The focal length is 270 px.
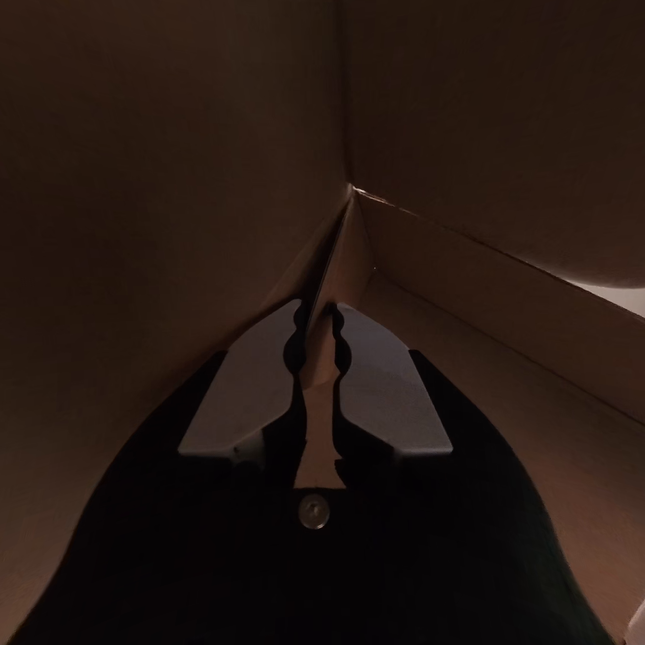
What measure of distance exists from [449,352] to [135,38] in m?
0.20

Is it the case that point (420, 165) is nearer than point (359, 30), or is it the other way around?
point (359, 30)

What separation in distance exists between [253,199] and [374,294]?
13.8cm

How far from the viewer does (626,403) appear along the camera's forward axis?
5.63 inches

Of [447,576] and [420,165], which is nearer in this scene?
[447,576]

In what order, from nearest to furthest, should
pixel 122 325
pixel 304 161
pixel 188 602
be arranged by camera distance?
1. pixel 188 602
2. pixel 122 325
3. pixel 304 161

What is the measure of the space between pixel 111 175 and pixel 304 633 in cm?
7.9

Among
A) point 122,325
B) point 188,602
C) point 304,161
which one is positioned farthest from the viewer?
point 304,161

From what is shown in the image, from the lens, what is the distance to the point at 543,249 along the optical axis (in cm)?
8.8

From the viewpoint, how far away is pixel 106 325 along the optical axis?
0.207 ft

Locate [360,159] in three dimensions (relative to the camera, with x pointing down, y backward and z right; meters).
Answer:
(-0.058, -0.096, 0.013)

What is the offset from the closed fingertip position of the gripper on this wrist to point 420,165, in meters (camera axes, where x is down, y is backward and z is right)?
(-0.039, 0.061, 0.031)

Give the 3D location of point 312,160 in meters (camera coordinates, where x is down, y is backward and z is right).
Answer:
(-0.057, -0.095, -0.003)

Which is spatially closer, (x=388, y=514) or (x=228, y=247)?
(x=388, y=514)

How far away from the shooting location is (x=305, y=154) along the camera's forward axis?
9.1 cm

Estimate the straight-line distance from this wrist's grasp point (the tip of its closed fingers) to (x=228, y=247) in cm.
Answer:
6.7

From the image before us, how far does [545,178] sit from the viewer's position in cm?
6.7

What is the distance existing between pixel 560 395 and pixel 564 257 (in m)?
0.12

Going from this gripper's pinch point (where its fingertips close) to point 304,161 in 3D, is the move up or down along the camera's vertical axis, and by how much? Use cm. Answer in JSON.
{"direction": "up", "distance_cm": 4.6}

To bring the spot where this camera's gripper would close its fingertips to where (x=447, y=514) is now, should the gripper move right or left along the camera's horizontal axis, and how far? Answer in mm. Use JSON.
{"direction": "right", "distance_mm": 23}

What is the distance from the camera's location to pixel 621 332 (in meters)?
0.10

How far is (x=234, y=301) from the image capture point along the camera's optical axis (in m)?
0.10

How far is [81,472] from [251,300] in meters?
0.07

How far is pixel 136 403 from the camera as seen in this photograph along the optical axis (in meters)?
0.08

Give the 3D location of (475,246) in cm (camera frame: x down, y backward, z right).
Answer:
(-2.9, -10.4, 5.9)

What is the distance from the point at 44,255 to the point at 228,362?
5.2cm

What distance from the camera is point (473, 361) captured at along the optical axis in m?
0.18
